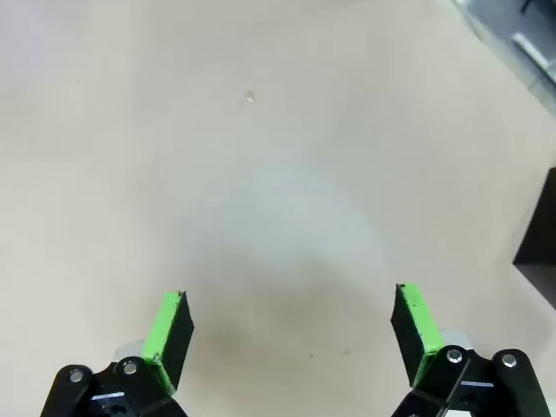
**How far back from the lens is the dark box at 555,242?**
around 23.9cm

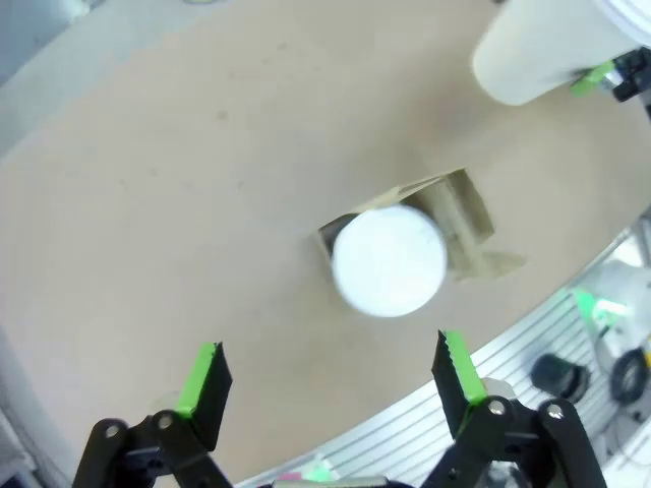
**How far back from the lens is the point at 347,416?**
around 46.0cm

